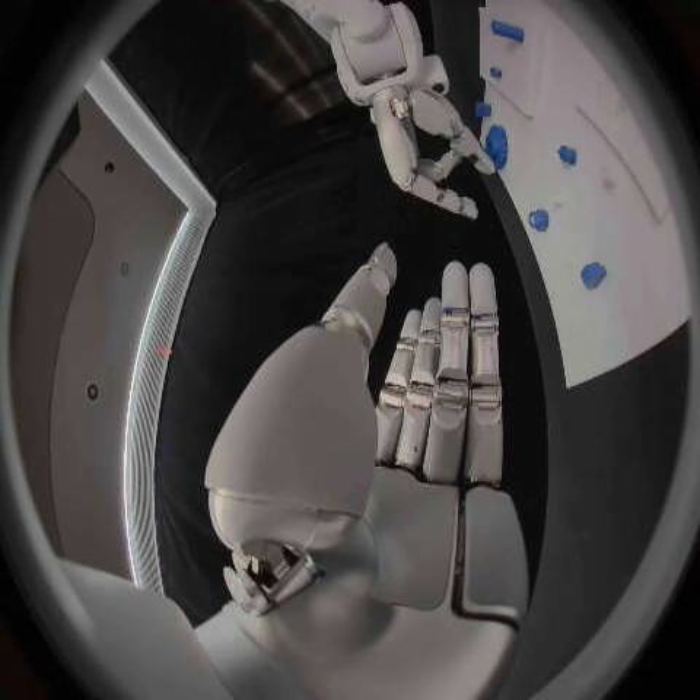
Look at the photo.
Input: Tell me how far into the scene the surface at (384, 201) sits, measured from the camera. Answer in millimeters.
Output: 810
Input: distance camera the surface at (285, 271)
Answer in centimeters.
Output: 87.6
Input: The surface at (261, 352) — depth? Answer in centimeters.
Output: 79.5
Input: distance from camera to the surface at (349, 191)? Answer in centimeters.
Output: 90.1
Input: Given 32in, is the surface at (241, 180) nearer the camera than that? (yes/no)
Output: No
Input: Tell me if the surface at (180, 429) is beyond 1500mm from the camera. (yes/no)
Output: No
